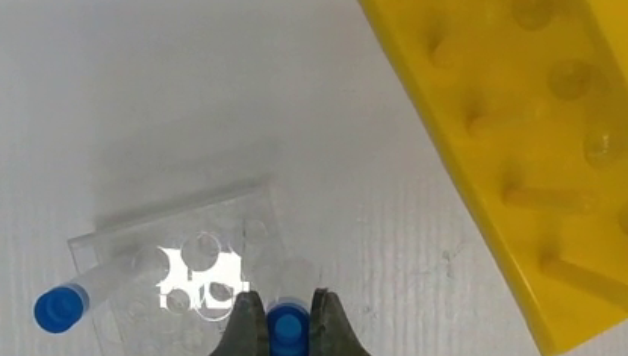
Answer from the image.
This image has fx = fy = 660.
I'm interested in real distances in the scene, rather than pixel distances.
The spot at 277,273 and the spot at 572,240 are 4.8 inches apart.
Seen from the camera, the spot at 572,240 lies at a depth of 10.4 inches.
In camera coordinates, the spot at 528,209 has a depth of 10.4 inches.
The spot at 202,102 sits 11.0 inches from the camera.
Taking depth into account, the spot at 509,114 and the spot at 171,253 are 5.9 inches apart.
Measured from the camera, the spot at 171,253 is 10.9 inches away.
